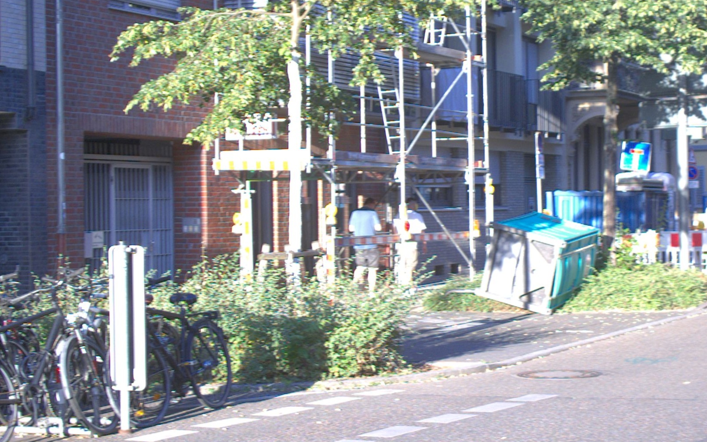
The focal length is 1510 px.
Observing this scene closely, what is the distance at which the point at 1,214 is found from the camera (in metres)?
20.1

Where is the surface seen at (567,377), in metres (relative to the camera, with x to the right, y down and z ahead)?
(1.97, 1.43, 13.83)

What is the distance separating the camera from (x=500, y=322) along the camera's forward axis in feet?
69.2

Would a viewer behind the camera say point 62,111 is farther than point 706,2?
No

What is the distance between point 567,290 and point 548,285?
0.31 meters

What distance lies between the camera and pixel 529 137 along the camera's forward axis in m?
35.1

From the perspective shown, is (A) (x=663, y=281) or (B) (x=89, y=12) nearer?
(B) (x=89, y=12)

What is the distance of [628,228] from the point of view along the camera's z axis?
2901cm

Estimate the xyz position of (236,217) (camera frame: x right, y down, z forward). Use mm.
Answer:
(-1865, -59, 24085)

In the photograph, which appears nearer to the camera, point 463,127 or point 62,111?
point 62,111

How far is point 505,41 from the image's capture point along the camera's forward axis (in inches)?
1395

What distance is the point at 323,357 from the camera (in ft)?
44.5

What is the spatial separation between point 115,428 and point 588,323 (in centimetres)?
1105

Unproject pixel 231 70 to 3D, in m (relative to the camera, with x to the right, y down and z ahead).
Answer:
(-1.17, -1.43, 14.46)

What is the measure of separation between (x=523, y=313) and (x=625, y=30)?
453 cm

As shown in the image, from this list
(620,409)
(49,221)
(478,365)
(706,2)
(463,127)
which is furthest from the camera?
(463,127)

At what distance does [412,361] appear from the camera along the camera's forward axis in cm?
1448

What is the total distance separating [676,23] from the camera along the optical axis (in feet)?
72.5

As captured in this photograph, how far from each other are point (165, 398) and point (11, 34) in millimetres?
8923

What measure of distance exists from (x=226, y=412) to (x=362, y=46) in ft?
14.1

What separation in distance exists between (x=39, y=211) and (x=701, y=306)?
10099mm

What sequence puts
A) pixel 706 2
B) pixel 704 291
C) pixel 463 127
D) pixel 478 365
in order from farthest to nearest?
1. pixel 463 127
2. pixel 704 291
3. pixel 706 2
4. pixel 478 365

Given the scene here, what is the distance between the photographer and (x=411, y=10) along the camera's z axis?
14010 millimetres
